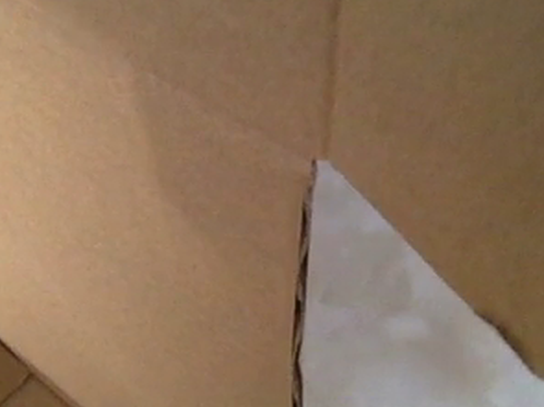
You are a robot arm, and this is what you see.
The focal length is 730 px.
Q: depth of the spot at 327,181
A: 0.340 meters.
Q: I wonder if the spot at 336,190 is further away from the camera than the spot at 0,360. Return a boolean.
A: True
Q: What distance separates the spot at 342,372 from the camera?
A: 0.292 meters.
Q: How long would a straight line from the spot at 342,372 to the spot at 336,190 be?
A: 0.087 meters.
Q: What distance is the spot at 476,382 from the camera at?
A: 0.289 meters.
